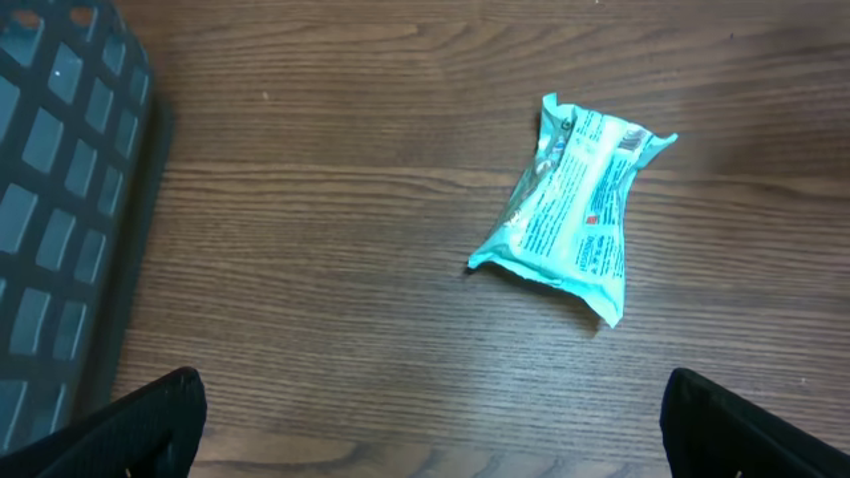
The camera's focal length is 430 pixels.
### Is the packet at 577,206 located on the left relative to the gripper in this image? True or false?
False.

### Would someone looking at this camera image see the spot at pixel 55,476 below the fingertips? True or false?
True.

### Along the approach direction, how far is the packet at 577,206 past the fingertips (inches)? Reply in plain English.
The packet at 577,206 is 5.5 inches ahead.

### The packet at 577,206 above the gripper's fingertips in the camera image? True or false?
True.

